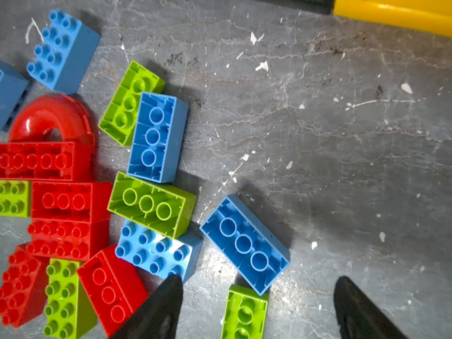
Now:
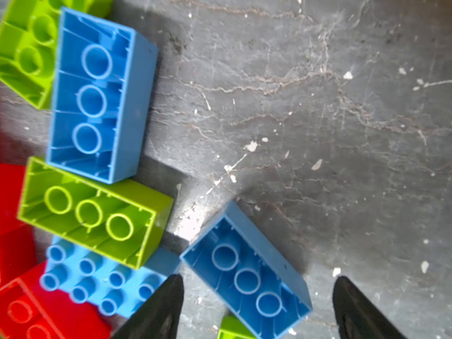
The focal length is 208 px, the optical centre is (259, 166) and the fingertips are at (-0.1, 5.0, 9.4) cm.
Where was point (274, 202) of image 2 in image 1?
[263, 194]
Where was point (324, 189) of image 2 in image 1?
[296, 181]
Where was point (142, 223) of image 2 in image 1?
[177, 207]
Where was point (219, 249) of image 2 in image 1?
[224, 221]
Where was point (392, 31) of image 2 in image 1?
[325, 78]
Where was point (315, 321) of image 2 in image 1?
[303, 289]
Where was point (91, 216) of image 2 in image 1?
[148, 206]
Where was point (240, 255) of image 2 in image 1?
[239, 226]
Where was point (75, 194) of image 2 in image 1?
[139, 193]
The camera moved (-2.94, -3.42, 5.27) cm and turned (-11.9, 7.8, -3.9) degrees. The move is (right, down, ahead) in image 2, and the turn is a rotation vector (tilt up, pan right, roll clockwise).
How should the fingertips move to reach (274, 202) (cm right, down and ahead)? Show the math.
Same point in image 1: (263, 194)
Lens distortion: small
Without the rotation = (263, 194) rotated by (11.9, -7.8, 3.9) degrees = (234, 150)
Shift in y = 150 - 202 = -52 px
Pixels from centre = 150 - 166 = -16 px
Depth = (focal length * move down - pixels from centre * move ahead) / shift = (208 * (-3.42) - (-16) * 5.27) / (-52) = (-711.36 - (-84.32)) / (-52) = -627.04 / (-52) = 12.1 cm
Right of the camera = (x - centre x) * depth / focal length = (274 - 259) * 12.1 / 208 = 0.9 cm
Down from the camera = (y - centre y) * depth / focal length = (202 - 166) * 12.1 / 208 = 2.1 cm
From the fingertips = (right, down, depth) - fingertips = (0.9, 2.1, 12.1) - (-0.1, 5.0, 9.4) = (1.0, -2.9, 2.7) cm
Would the fingertips close on that exact spot? no
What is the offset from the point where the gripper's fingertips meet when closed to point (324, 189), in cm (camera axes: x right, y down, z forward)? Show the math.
Same point in image 1: (296, 181)
Lens distortion: small
Without the rotation = (296, 181) rotated by (11.9, -7.8, 3.9) degrees = (268, 139)
Shift in x = 268 - 324 = -56 px
Pixels from centre = 268 - 259 = 9 px
Depth = (focal length * move right - pixels from centre * move ahead) / shift = (208 * (-2.94) - 9 * 5.27) / (-56) = (-611.52 - 47.43) / (-56) = -658.95 / (-56) = 11.8 cm
Right of the camera = (x - centre x) * depth / focal length = (324 - 259) * 11.8 / 208 = 3.7 cm
Down from the camera = (y - centre y) * depth / focal length = (189 - 166) * 11.8 / 208 = 1.3 cm
From the fingertips = (right, down, depth) - fingertips = (3.7, 1.3, 11.8) - (-0.1, 5.0, 9.4) = (3.8, -3.7, 2.4) cm
Would the fingertips close on that exact spot? no
